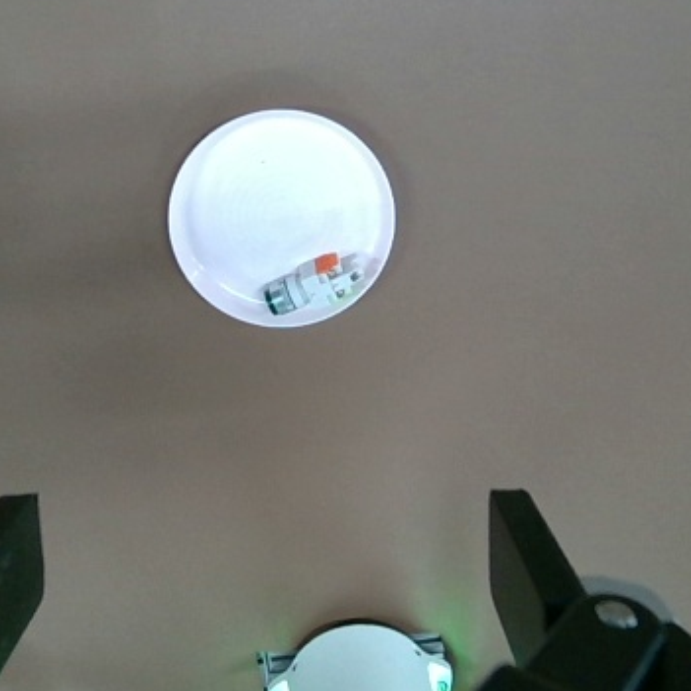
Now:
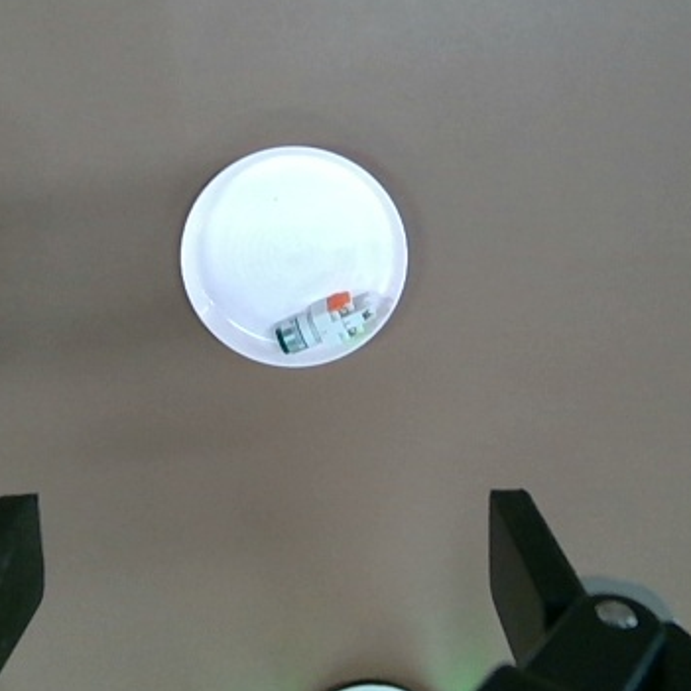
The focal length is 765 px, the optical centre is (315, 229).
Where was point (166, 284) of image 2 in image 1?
[154, 247]
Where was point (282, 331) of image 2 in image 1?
[271, 293]
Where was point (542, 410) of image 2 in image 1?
[527, 366]
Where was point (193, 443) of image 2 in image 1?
[185, 402]
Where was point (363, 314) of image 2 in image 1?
[351, 275]
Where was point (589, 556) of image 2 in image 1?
[570, 503]
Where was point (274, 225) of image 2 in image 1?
[262, 187]
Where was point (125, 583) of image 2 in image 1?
[121, 535]
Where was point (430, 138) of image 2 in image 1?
[418, 99]
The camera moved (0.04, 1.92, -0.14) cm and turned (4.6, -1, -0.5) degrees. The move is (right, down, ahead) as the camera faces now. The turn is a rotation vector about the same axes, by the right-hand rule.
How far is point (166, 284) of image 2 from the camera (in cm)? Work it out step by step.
In image 1: (154, 247)
Lens distortion: small
Without the rotation = (154, 247) rotated by (-4.6, 1, 0.5) degrees = (167, 307)
Parallax in y = 307 - 284 = 23 px
Pixels from centre = 307 - 229 = 78 px
Depth = (focal length · move down - pixels from centre · move ahead) / parallax = (765 · 1.92 - 78 · (-0.14)) / 23 = (1468.8 - (-10.92)) / 23 = 1479.72 / 23 = 64.3 cm
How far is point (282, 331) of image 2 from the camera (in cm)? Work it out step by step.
In image 1: (271, 293)
Lens distortion: small
Without the rotation = (271, 293) rotated by (-4.6, 1, 0.5) degrees = (283, 355)
Parallax in y = 355 - 331 = 24 px
Pixels from centre = 355 - 229 = 126 px
Depth = (focal length · move down - pixels from centre · move ahead) / parallax = (765 · 1.92 - 126 · (-0.14)) / 24 = (1468.8 - (-17.64)) / 24 = 1486.44 / 24 = 61.9 cm
